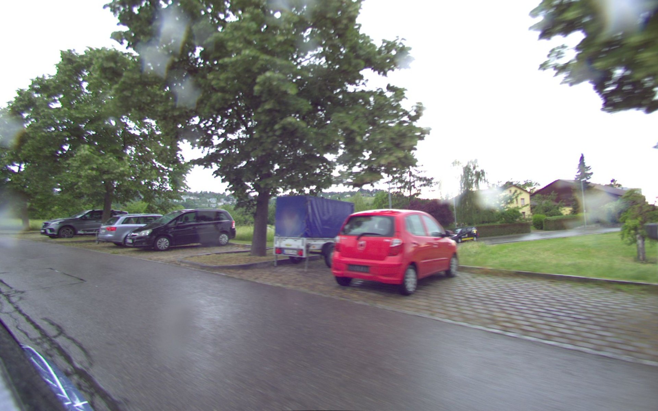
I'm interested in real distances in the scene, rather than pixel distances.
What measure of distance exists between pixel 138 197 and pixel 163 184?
7.36 feet

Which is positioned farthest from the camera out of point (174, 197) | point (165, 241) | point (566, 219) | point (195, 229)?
point (566, 219)

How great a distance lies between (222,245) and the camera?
49.9 feet

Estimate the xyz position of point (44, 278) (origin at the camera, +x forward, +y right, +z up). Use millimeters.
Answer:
(7957, -6497, -1670)

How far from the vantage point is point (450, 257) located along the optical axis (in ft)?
24.9

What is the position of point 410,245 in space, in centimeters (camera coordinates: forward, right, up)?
(607, 153, -71)

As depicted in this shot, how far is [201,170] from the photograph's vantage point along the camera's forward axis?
9.69 meters

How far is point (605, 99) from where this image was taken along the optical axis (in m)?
5.15

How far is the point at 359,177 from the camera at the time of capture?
7710mm

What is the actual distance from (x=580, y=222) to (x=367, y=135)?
6405 centimetres

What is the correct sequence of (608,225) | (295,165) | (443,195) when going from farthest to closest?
(608,225) → (443,195) → (295,165)

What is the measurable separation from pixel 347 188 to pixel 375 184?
2.08ft

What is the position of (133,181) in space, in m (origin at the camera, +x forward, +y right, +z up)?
(17.10, -9.54, 1.14)

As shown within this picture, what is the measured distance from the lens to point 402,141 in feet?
27.0

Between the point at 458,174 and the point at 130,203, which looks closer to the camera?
the point at 130,203

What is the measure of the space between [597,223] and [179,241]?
69372 mm

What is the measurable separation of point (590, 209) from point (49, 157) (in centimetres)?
7355

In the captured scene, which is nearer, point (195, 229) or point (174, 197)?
point (195, 229)

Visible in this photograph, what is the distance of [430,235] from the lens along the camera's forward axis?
6.89 m

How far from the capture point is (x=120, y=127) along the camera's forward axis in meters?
18.7

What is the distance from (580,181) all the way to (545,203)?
9.18 metres

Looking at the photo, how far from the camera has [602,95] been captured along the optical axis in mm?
5105

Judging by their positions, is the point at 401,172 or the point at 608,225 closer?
the point at 401,172
